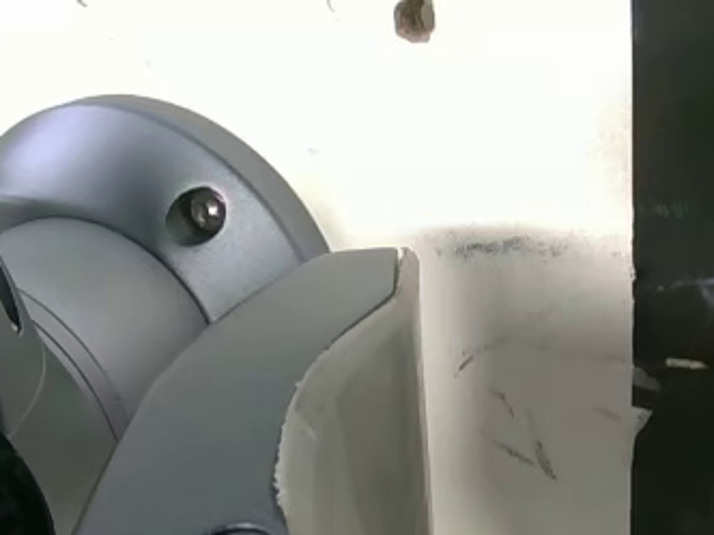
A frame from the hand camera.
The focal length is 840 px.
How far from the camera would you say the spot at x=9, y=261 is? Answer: 6.8 inches
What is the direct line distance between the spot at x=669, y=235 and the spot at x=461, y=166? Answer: 1.7 inches
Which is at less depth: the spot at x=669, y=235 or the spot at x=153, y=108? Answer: The spot at x=669, y=235
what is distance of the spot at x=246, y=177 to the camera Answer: 7.3 inches
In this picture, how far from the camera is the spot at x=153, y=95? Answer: 7.8 inches
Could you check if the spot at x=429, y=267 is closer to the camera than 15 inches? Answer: Yes
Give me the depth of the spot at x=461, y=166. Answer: 6.9 inches
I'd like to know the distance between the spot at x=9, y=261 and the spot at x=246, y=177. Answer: 2.0 inches
